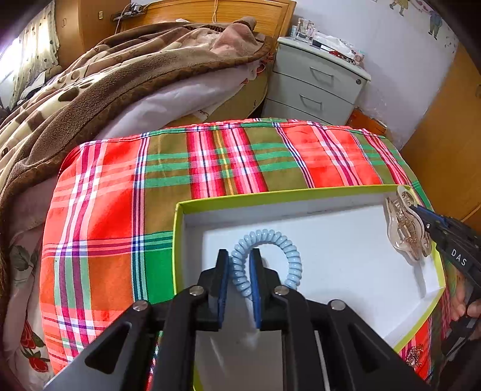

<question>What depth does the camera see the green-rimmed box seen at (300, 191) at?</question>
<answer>~5.2 inches</answer>
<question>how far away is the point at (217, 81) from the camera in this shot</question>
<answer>~15.4 inches</answer>
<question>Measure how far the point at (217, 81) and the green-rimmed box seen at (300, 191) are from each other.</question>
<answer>~16.3 inches</answer>
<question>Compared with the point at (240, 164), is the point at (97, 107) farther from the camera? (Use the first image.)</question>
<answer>Yep</answer>
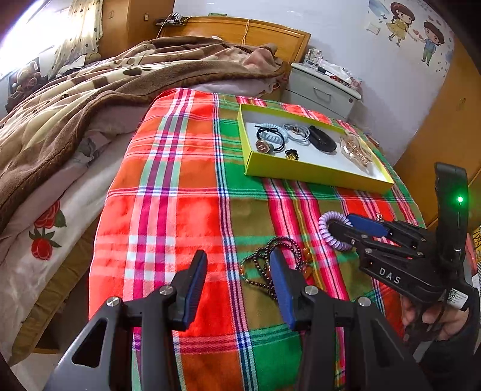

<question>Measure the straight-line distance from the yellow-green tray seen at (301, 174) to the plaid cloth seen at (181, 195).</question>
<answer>~5.7 inches</answer>
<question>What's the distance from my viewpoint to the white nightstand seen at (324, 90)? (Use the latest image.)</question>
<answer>~29.4 inches</answer>
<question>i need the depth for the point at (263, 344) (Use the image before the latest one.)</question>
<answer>~3.9 inches</answer>
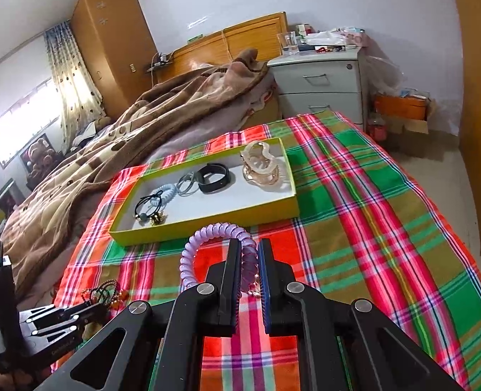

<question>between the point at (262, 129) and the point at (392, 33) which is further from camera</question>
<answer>The point at (392, 33)</answer>
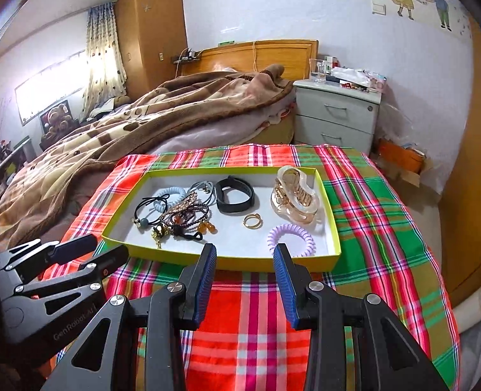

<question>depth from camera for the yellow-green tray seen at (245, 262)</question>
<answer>~6.9 inches</answer>
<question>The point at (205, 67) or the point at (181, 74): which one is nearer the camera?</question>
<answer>The point at (205, 67)</answer>
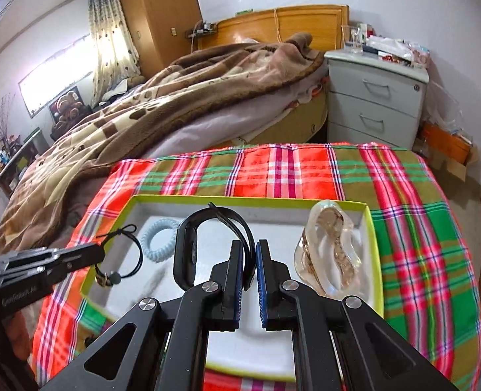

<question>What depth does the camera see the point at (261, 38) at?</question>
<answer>~43.1 inches</answer>
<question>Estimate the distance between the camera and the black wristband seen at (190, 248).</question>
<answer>~5.2 inches</answer>
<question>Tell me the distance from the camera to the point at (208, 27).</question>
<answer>~51.6 inches</answer>
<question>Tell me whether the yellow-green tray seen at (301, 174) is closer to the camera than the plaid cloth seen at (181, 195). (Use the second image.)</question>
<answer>Nope</answer>
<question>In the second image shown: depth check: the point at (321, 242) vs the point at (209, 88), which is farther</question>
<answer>The point at (209, 88)</answer>
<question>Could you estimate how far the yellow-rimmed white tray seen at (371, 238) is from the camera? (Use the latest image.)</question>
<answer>~5.7 inches</answer>
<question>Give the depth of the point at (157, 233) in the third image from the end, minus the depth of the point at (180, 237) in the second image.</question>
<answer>4.9 inches</answer>
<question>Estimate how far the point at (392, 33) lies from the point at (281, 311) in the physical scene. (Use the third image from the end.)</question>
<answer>~53.7 inches</answer>
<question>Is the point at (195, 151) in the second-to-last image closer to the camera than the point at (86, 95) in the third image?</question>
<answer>Yep</answer>
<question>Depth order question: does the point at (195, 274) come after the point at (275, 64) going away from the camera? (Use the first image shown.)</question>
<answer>Nope</answer>
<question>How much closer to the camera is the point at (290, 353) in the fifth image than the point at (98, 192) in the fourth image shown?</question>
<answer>8.3 inches</answer>
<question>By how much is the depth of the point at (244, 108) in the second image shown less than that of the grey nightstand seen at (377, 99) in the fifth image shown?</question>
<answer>10.3 inches</answer>
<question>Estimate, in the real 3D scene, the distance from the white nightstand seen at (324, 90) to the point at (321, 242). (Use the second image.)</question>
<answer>~36.6 inches</answer>
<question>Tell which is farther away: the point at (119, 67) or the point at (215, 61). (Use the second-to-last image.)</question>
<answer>The point at (119, 67)</answer>
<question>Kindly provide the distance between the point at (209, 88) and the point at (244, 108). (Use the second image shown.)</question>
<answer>~11.6 inches</answer>
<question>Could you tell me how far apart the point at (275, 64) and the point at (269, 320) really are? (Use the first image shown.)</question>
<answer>~32.9 inches</answer>
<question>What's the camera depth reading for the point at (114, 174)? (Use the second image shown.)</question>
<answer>~13.0 inches</answer>
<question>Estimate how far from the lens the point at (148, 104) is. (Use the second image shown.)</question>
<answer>~14.5 inches</answer>
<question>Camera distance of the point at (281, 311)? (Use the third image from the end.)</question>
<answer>~2.7 inches</answer>
